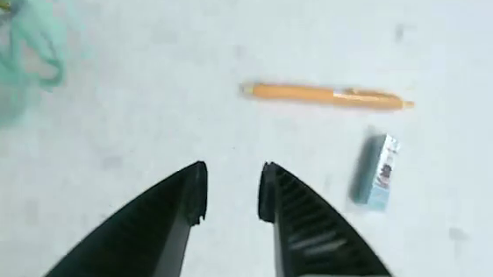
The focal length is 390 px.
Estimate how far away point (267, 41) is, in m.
0.335
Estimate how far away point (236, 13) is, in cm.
33.1
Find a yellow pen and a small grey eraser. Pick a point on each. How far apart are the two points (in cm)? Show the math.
Yellow pen: pixel (326, 95), depth ≈ 33.5 cm
Small grey eraser: pixel (375, 172), depth ≈ 32.8 cm
Gap in the image plane ≈ 7.5 cm
Depth gap = 33.5 − 32.8 = 0.7 cm
Total distance = √(gap in the image plane² + depth gap²) = √(7.5² + 0.7²) = 7.5 cm
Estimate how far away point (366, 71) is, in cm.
35.5
